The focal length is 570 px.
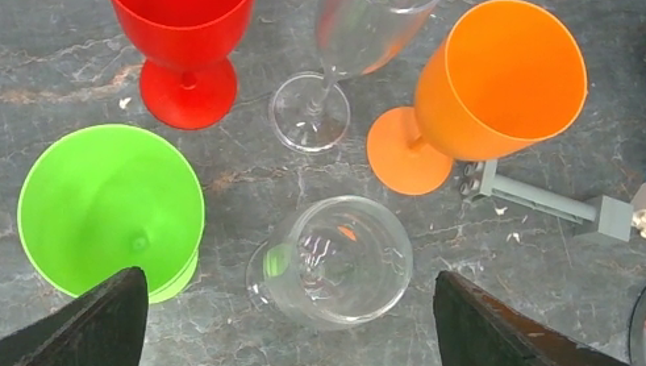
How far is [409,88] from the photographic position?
19.17 inches

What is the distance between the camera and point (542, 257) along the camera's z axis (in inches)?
18.82

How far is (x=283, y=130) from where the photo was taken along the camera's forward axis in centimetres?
45.4

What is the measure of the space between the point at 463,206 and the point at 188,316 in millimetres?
237

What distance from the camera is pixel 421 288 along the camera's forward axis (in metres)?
0.450

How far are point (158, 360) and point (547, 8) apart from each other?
1.486 ft

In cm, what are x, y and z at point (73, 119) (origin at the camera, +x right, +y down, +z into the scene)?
(-18.8, -4.8, 42.2)

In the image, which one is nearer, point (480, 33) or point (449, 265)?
point (480, 33)

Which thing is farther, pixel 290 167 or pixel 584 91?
pixel 290 167

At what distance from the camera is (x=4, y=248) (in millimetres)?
391

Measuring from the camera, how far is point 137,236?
1.176ft

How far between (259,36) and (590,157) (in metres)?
0.305

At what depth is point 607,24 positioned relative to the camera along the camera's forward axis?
21.47 inches

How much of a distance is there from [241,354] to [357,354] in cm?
8.8

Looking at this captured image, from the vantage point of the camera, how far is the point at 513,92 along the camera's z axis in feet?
1.210

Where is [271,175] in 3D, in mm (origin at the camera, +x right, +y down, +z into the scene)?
(-40, -5, 445)

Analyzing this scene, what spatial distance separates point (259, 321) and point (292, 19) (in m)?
0.247

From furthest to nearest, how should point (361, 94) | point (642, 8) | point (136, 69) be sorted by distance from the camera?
point (642, 8), point (361, 94), point (136, 69)

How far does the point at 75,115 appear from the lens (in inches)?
16.66

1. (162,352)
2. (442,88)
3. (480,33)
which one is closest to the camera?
(442,88)

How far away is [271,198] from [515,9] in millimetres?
215

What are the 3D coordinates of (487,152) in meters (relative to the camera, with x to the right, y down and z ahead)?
(0.095, -0.018, 0.335)

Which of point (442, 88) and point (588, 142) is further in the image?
point (588, 142)
